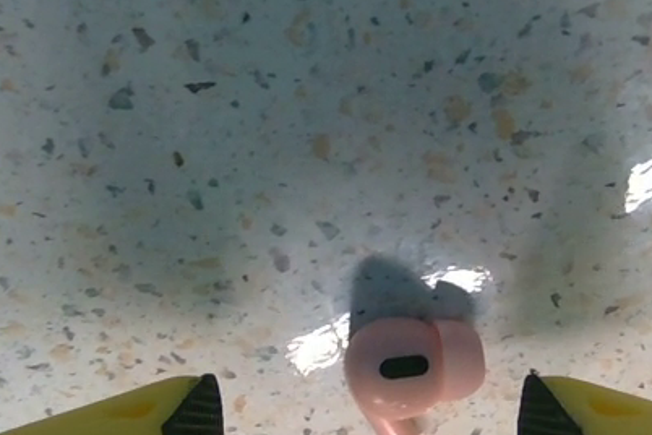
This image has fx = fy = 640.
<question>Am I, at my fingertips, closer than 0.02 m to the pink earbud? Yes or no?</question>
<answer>yes</answer>
